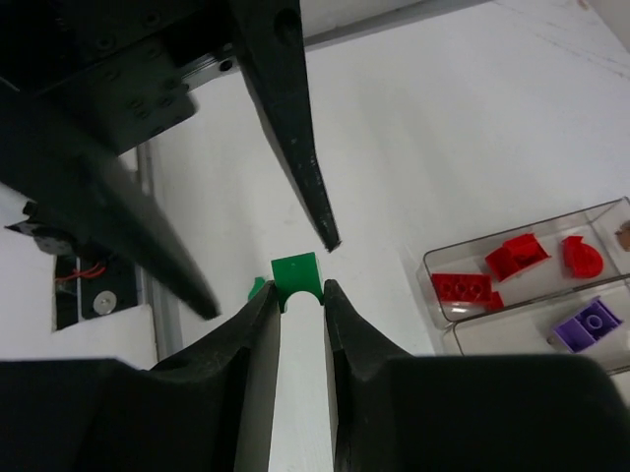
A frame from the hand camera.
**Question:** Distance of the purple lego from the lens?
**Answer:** 39.0 cm

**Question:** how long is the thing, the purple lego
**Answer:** 5.5 cm

